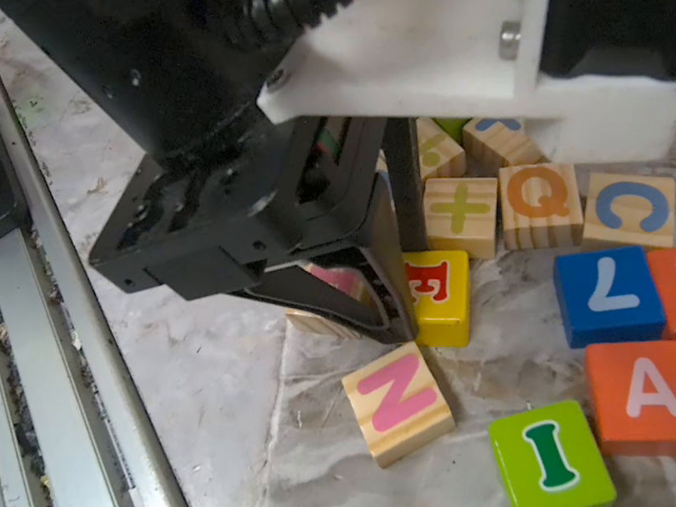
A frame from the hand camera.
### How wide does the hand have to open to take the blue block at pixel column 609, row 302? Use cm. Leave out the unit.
3.2

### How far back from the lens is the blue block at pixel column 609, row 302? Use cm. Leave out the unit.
19.1

